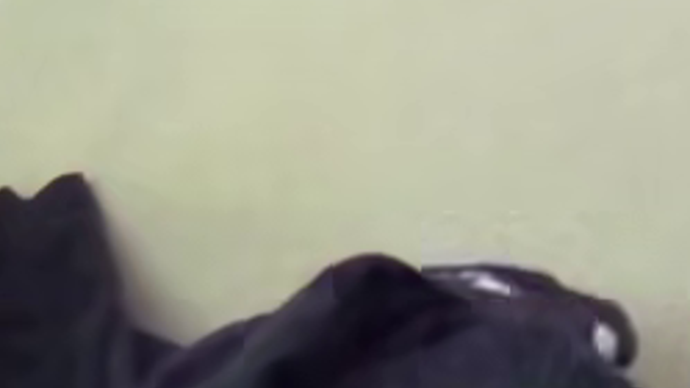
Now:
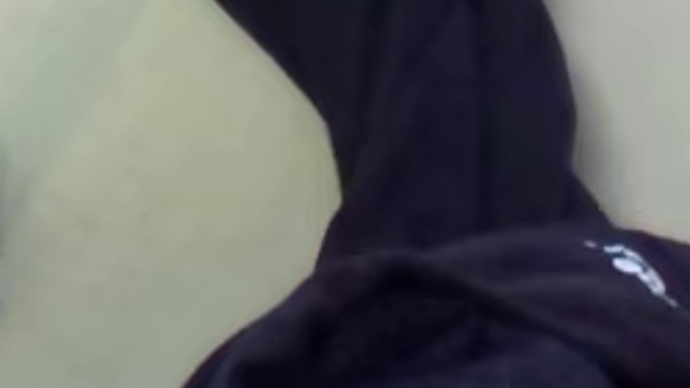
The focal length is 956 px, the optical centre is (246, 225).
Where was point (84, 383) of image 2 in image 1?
out of view
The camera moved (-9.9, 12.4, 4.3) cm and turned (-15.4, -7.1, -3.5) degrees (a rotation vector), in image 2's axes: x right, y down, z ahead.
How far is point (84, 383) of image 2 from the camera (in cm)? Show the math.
Same point in image 1: out of view, so can't triangulate
Depth ≈ 44.9 cm
